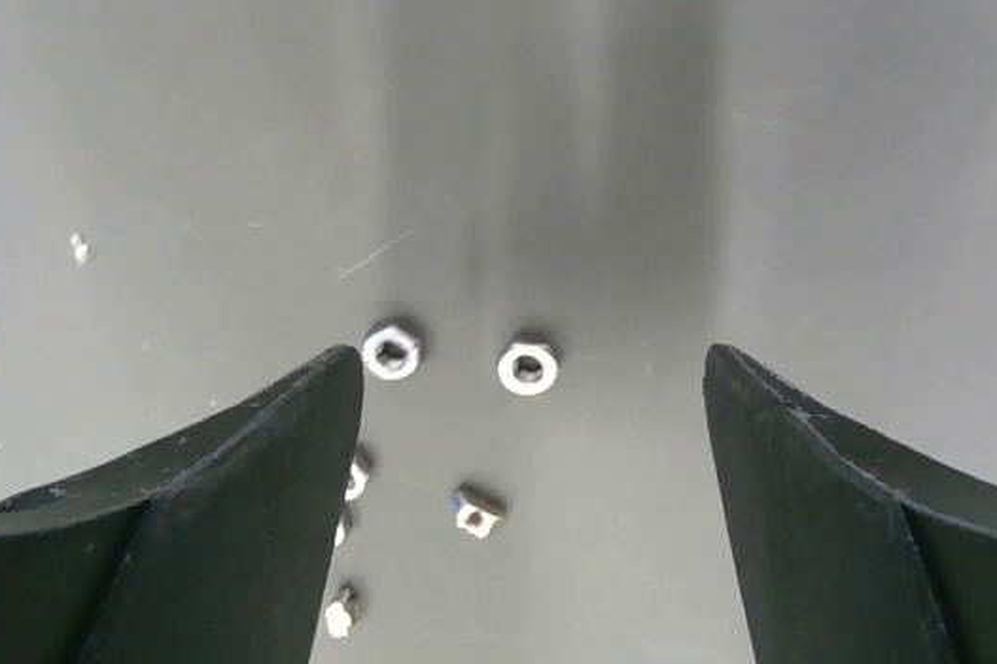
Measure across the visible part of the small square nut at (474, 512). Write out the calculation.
Actual size ≈ 1.3 cm
Edge pixels: (453, 502), (495, 523)
Size in pixels = sqrt((495 - 453)^2 + (523 - 502)^2) = 47 px
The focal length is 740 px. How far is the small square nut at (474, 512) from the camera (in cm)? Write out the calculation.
Depth = focal length * actual size / size in pixels = 740 * 1.3 / 47 = 20.5 cm
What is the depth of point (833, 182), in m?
0.162
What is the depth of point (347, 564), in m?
0.211
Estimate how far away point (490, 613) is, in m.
0.214
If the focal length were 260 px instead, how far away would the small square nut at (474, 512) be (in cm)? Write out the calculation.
Depth = focal length * actual size / size in pixels = 260 * 1.3 / 47 = 7.2 cm
